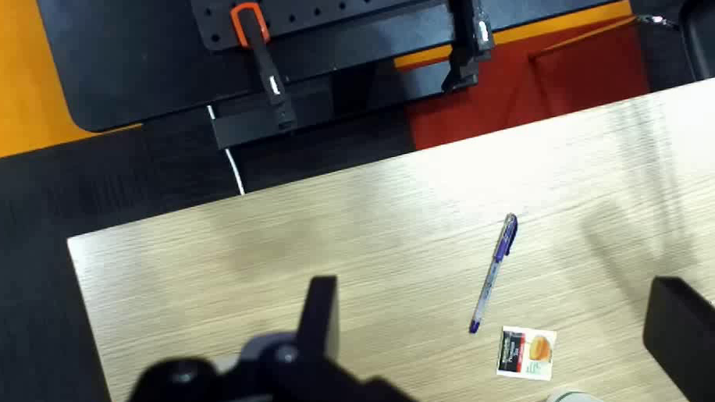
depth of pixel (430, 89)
Depth: 1.30 metres.
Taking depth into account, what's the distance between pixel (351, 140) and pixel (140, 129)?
0.49 metres or so.
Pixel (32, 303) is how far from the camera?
Estimated at 1.37 metres.
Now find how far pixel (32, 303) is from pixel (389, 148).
Estimated: 0.91 metres.
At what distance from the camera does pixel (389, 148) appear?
Approximately 1.38 metres.
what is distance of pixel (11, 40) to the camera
1.34 metres, roughly.
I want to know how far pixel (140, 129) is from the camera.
1.37 metres from the camera.
